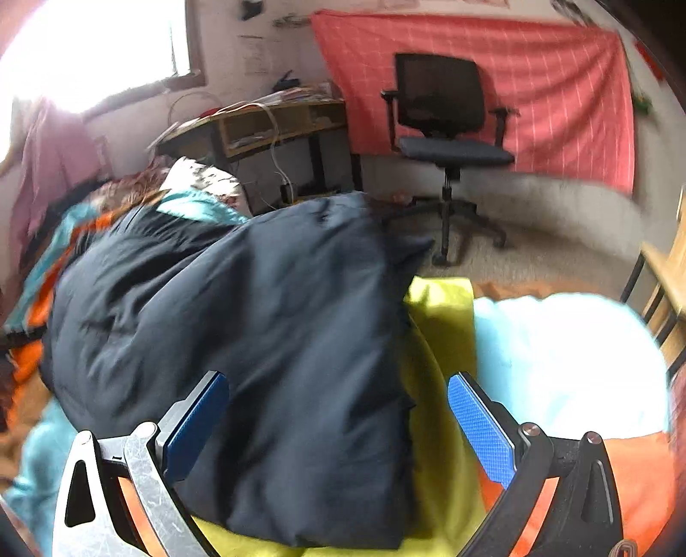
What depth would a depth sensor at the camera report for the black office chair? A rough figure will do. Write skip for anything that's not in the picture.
101 centimetres

